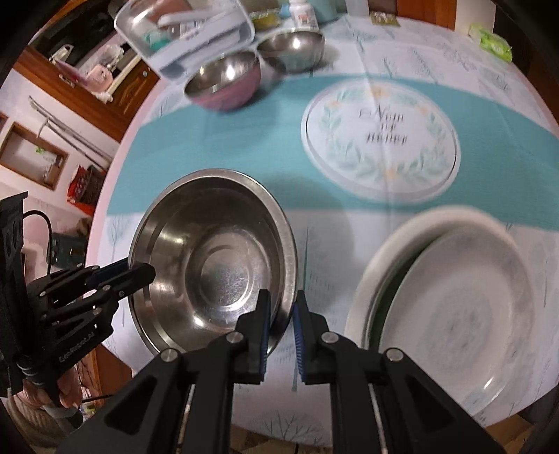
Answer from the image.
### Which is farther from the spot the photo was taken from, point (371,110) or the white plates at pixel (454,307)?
point (371,110)

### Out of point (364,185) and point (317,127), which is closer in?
point (364,185)

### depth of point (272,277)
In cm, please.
roughly 15.7 cm

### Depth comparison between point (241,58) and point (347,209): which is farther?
point (241,58)

